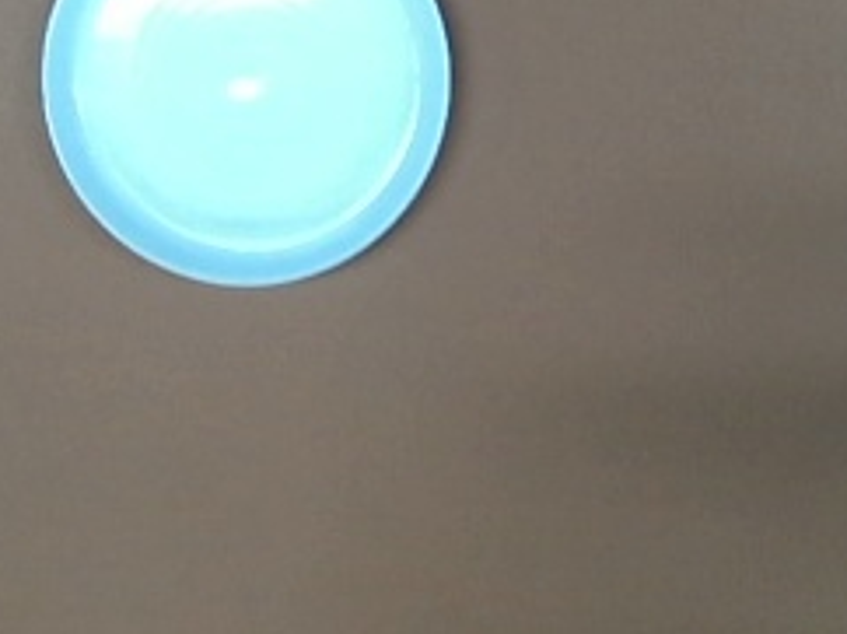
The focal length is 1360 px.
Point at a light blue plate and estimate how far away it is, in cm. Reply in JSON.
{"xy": [246, 78], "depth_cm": 62.2}
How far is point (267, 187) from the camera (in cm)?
62.9
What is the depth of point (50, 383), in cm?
65.6
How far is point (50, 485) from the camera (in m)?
0.662
